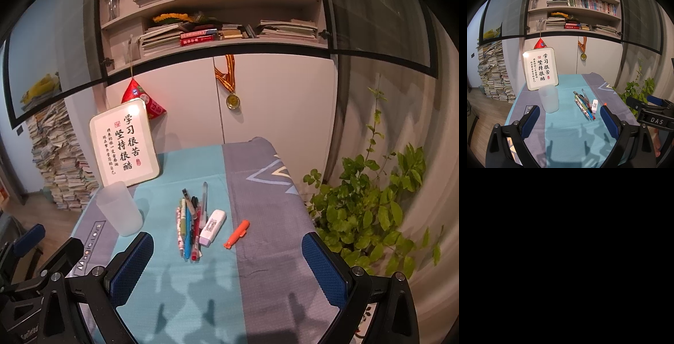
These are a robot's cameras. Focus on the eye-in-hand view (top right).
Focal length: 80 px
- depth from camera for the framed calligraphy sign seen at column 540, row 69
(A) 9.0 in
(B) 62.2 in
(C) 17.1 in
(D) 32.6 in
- (C)
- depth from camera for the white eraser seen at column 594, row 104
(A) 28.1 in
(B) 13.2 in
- (B)
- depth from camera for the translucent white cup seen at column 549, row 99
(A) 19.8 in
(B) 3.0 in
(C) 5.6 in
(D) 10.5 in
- (D)
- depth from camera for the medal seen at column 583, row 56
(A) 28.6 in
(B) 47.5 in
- (A)
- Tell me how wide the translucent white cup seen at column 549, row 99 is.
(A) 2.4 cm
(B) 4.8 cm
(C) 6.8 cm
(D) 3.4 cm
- (C)
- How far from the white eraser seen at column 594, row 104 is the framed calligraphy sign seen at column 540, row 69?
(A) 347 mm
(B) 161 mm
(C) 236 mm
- (A)
